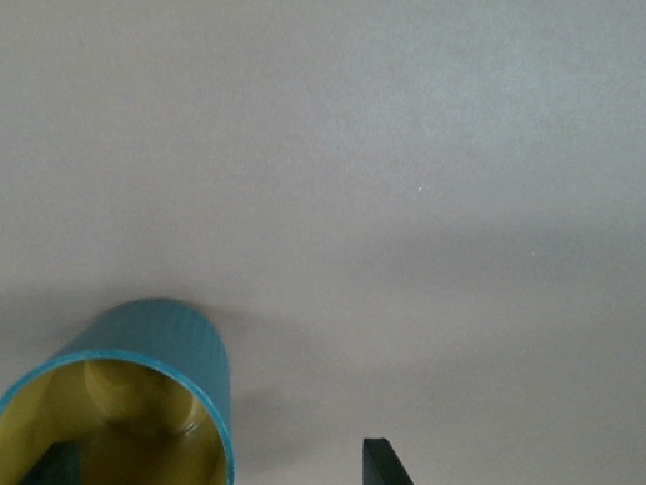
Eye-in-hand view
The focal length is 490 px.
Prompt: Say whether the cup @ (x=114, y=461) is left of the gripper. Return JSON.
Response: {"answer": true}

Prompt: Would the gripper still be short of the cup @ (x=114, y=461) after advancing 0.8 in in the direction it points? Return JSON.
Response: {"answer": true}

